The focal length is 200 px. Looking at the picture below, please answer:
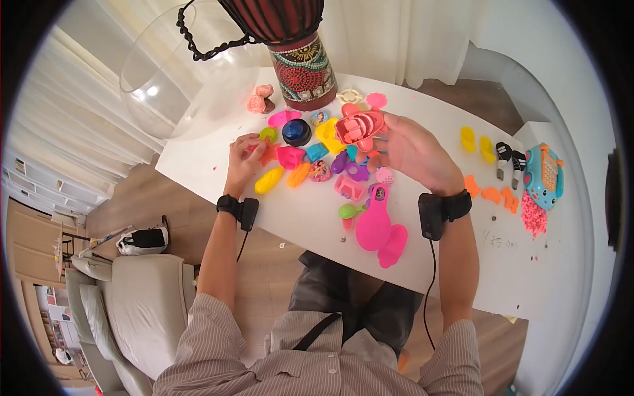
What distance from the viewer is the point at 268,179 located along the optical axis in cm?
43.0

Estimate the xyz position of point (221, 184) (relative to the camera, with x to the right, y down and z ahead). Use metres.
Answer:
(-0.233, -0.038, 0.488)

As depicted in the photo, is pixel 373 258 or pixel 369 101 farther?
pixel 369 101

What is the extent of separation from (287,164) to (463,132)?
446 millimetres

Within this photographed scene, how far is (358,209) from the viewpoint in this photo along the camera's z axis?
39.6 cm

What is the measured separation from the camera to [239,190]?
43.2 centimetres

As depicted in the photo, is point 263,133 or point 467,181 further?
point 263,133

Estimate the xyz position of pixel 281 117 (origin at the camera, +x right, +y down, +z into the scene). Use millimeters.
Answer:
(-78, -208, 484)

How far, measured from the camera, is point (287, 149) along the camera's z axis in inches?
18.30

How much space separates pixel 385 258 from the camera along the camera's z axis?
364mm

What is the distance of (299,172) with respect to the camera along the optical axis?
0.435 m

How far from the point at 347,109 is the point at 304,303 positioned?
0.480 metres

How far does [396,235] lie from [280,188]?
10.21 inches

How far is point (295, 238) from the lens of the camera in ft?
1.322

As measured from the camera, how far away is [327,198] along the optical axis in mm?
412

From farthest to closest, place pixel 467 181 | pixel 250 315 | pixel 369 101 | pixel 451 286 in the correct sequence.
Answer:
pixel 250 315 > pixel 369 101 > pixel 467 181 > pixel 451 286

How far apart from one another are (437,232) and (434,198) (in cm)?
5.4

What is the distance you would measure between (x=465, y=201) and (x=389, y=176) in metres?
0.187

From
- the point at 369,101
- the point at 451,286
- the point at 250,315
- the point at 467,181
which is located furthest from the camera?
the point at 250,315

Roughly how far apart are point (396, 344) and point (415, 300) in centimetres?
12.8

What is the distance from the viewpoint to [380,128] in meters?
0.216

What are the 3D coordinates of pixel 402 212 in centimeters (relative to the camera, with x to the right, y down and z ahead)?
(18.3, 2.5, 38.3)

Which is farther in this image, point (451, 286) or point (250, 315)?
point (250, 315)
